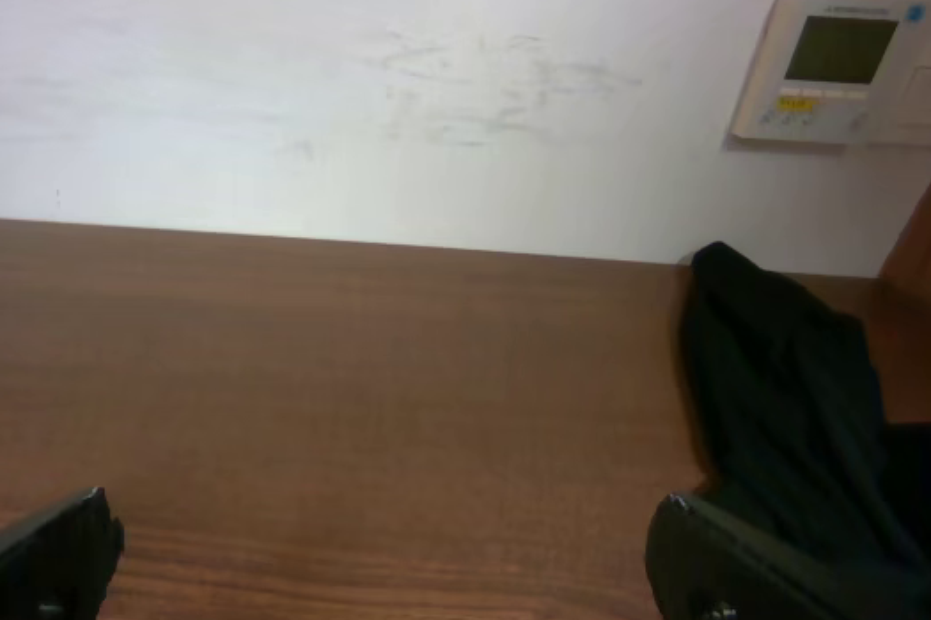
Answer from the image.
Operator: how far is the hand from the dark fabric at pixel (834, 479) at the finger tips
Give it in mm.
Robot: 360 mm
